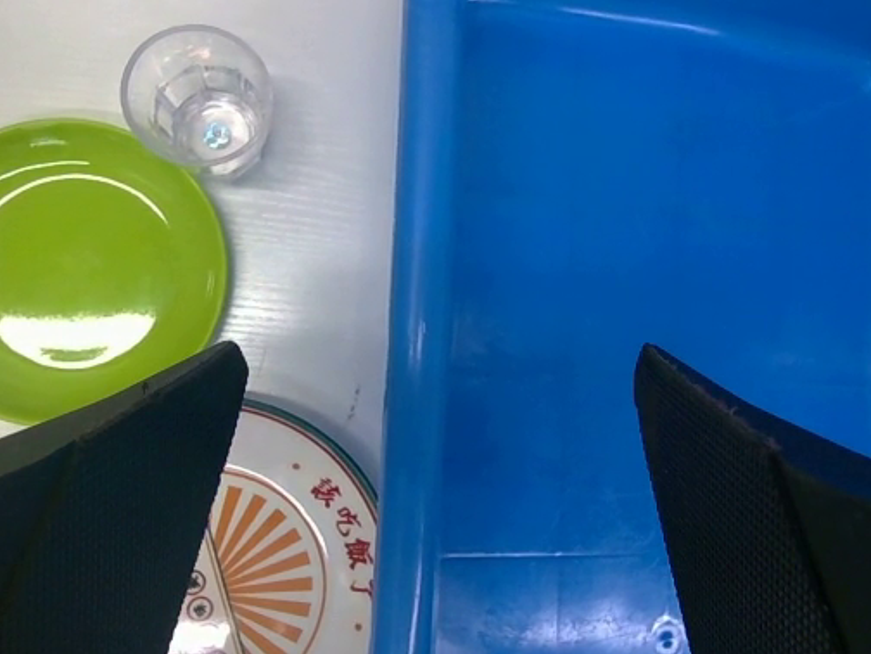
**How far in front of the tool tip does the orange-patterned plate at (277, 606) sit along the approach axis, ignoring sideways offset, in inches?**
0.3

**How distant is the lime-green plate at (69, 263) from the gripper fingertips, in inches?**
10.8

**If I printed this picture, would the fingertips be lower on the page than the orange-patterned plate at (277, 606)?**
no

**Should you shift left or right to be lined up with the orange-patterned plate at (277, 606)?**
left

